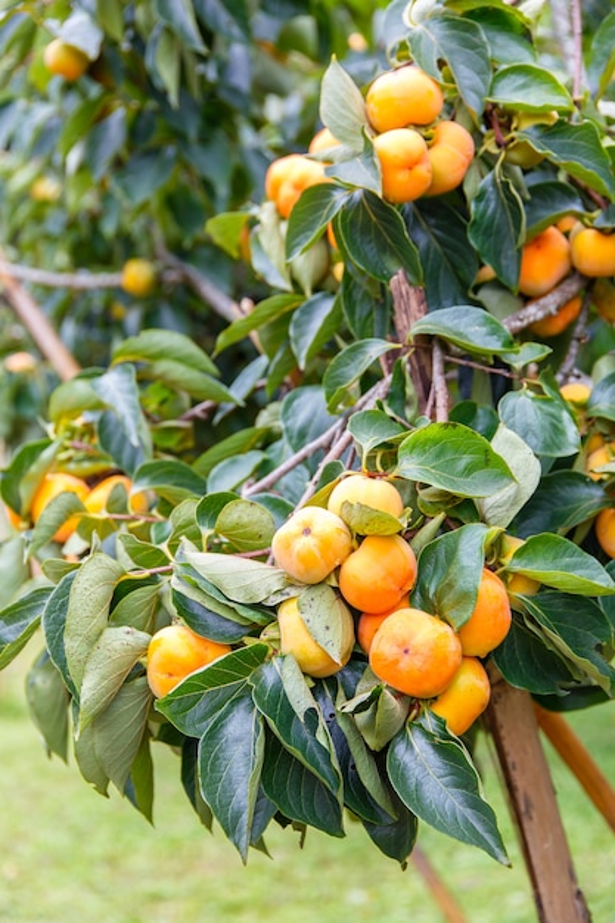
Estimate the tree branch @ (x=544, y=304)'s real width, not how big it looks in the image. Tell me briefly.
About 1.6 cm across.

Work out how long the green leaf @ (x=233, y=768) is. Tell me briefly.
11.8 cm.

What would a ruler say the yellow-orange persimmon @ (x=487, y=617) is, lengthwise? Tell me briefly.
Around 6.2 cm long.

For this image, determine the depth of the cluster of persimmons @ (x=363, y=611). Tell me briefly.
About 113.9 cm.

